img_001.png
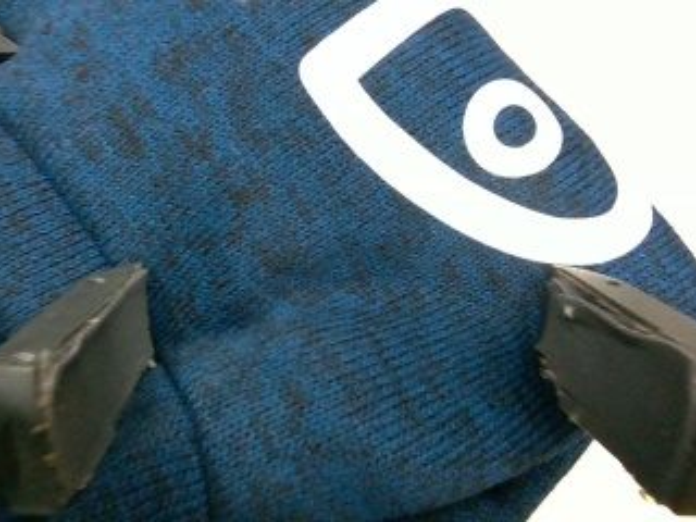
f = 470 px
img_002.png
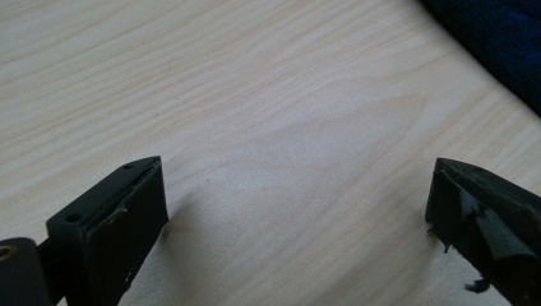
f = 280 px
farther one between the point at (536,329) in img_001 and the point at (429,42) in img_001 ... The point at (429,42) in img_001
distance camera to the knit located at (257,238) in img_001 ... 5 in
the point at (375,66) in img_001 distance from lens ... 5 in
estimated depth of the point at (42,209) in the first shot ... 4 in
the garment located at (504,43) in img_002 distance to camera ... 5 in
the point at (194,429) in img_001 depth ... 3 in
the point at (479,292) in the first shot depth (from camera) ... 4 in
